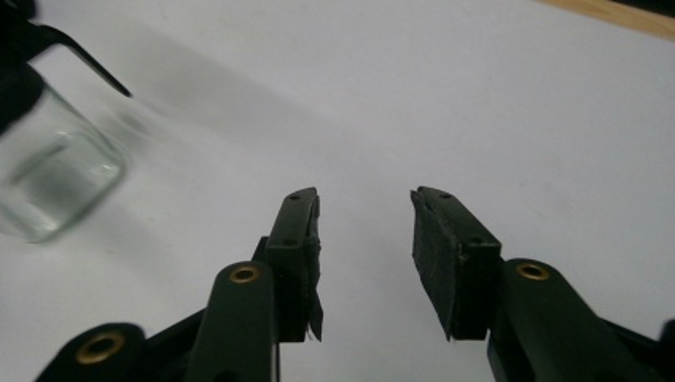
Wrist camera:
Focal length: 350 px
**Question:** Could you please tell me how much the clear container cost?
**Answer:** Sorry, the photo can't show its price.

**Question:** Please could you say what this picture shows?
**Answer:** It shows an open black gripper above a pale surface, with a clear container with black parts partly in view at the left.

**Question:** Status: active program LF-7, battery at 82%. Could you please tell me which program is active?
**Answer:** The active program is LF-7.

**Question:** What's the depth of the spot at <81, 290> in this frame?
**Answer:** roughly 7.3 inches

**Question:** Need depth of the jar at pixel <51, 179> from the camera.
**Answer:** roughly 7.2 inches

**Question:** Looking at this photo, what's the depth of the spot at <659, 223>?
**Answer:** roughly 7.2 inches

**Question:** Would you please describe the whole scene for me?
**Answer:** Two black gripper fingers reach in from the bottom of the view, held apart over a plain, pale surface. At the left is part of a clear container with black parts above it, including a thin curved piece like a spout or handle. A light brown edge crosses the top right corner, with a dark area beyond it.

